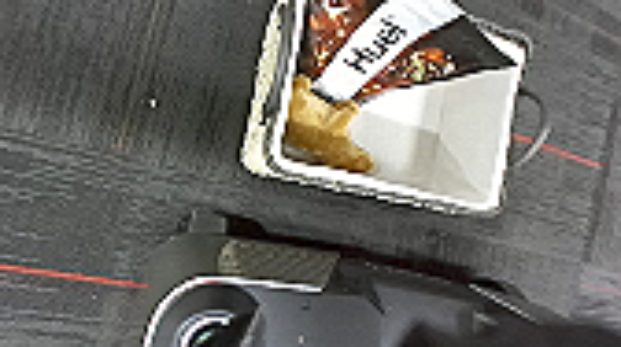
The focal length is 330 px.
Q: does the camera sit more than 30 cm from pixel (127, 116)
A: yep
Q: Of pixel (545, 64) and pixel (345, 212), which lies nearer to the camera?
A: pixel (345, 212)
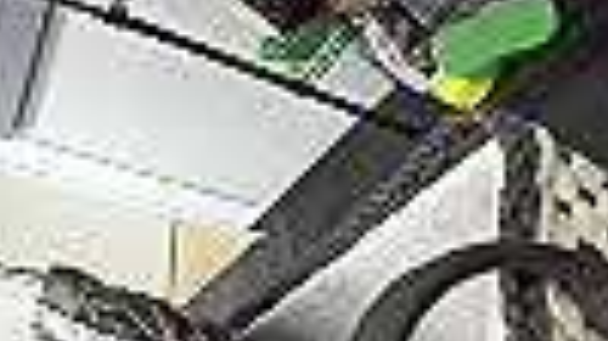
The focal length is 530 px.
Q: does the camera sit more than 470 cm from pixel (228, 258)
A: nope
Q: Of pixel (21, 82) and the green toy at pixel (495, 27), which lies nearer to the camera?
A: green toy at pixel (495, 27)
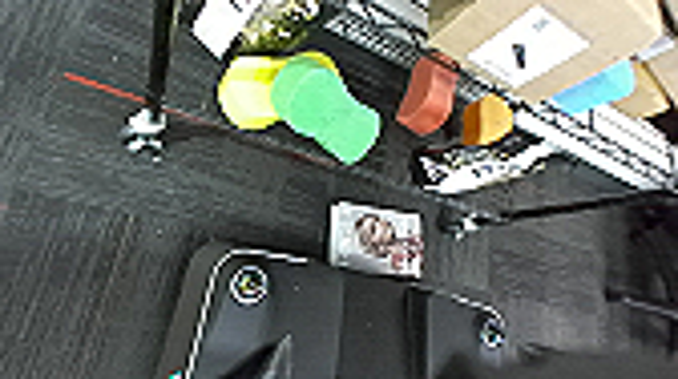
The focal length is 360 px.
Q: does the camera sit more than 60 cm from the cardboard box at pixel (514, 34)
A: nope
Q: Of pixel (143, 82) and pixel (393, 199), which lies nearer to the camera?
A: pixel (143, 82)
